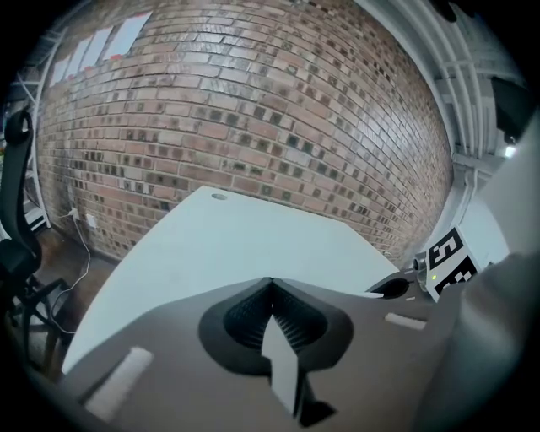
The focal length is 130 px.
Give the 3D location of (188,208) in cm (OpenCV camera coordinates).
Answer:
(-20.9, -1.6, 29.9)

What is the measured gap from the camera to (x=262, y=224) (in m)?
0.363

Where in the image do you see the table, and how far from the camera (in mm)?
(228, 240), 247 mm

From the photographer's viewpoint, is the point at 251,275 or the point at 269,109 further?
the point at 269,109

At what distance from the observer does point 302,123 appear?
0.462 metres

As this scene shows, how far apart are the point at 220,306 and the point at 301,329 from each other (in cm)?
5.4

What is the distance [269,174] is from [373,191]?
692mm

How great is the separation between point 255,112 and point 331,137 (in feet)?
1.171

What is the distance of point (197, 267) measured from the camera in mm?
167

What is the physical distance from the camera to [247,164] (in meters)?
0.502

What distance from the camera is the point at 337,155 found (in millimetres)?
549

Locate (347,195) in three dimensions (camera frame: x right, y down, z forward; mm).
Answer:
(450, -114, 659)

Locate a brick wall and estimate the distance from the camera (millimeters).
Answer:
[253,102], 396 millimeters

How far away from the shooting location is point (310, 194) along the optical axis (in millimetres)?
617

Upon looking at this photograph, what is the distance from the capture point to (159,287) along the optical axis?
0.115 meters

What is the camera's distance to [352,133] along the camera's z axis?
50.7 cm

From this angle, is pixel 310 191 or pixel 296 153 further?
pixel 310 191

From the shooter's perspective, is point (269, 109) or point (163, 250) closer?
point (163, 250)

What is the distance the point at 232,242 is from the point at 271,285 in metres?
0.166
